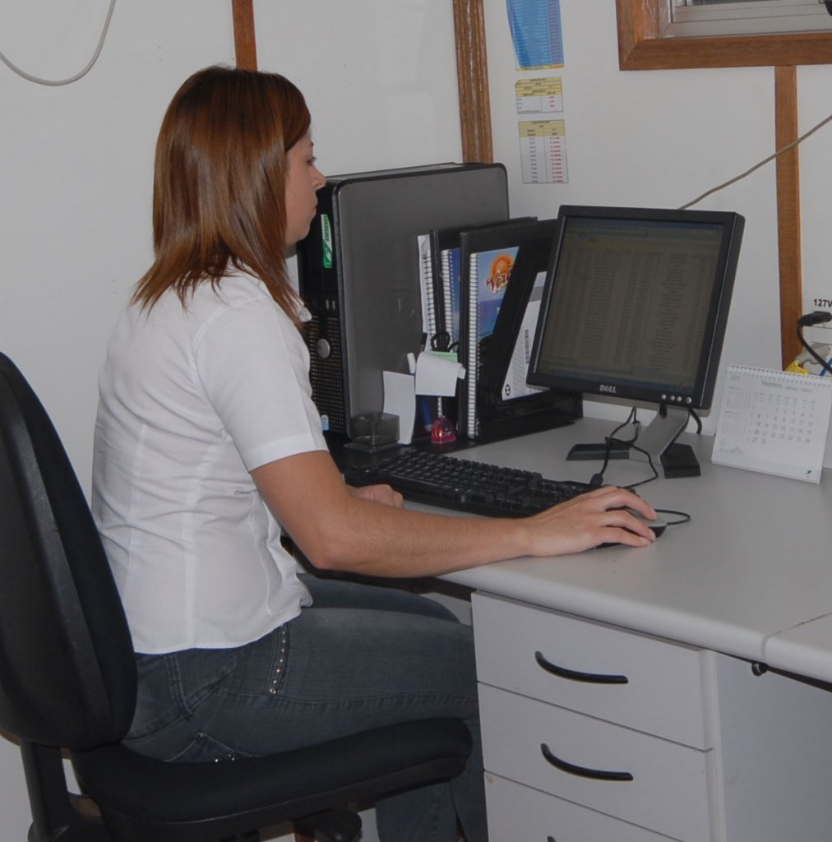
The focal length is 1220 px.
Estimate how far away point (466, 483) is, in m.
1.82
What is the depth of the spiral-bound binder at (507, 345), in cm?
216.0
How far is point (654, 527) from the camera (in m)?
1.64
